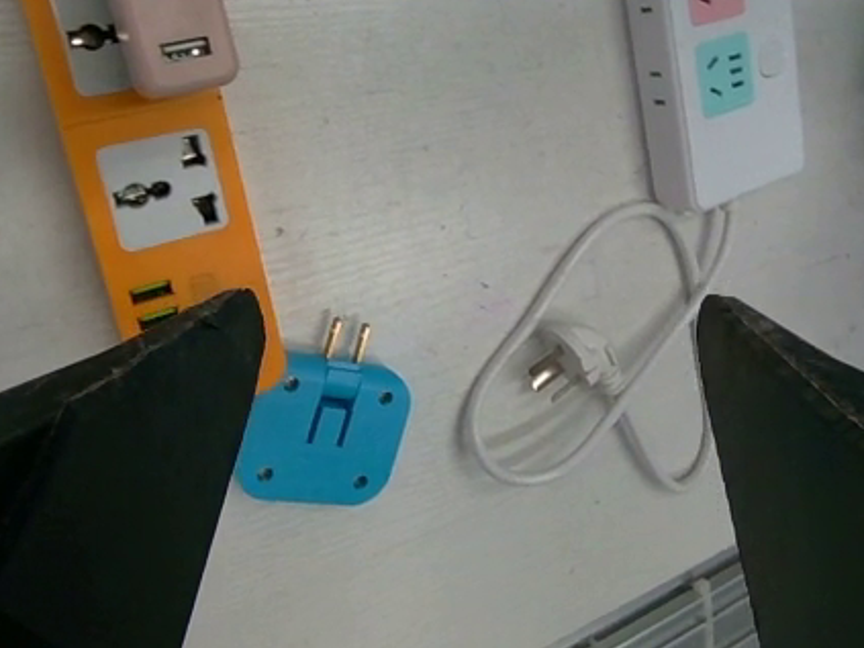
Going by the picture, should the orange power strip at pixel column 156, row 164 be shifted right or left to make it less off-centre?
Answer: right
Would a gripper entering from the right border of the photo reach the orange power strip at pixel column 156, row 164 sooner than one entering from the left border?
Answer: no
